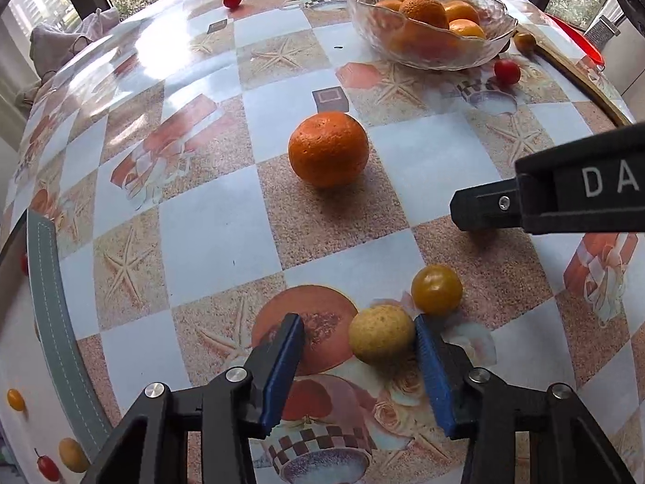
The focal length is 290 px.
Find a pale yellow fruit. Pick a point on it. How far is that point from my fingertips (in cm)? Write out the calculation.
Where the fingertips would meet: pixel (357, 321), depth ~ 13.1 cm
Pale yellow fruit: pixel (382, 334), depth ~ 10.6 cm
Forward = object depth - fingertip depth = 10.6 - 13.1 = -2.5 cm
Right of the fingertips ~ 1.0 cm
Down from the fingertips ~ -0.1 cm
Distance = sqrt(forward**2 + right**2 + down**2) = sqrt((-2.5)**2 + 1.0**2 + (-0.1)**2) = 2.7 cm
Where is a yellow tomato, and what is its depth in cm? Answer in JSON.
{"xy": [436, 283], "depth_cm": 11.4}
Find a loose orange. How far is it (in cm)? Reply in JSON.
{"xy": [328, 149], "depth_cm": 11.7}
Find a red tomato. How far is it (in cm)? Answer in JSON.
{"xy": [507, 72], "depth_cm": 16.4}
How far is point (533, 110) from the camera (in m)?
0.170
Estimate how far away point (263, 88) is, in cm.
16.5
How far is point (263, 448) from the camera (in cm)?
10.8
